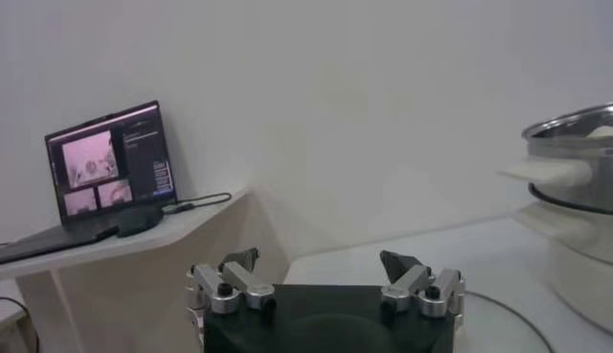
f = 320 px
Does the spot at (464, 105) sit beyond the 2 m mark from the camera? nope
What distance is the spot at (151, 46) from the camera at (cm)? 76.3 cm
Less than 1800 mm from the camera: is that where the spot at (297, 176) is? yep
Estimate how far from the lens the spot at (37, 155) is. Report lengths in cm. 87.2 cm
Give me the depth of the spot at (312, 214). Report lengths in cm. 76.6 cm
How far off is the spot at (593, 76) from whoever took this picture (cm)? 61.3 cm
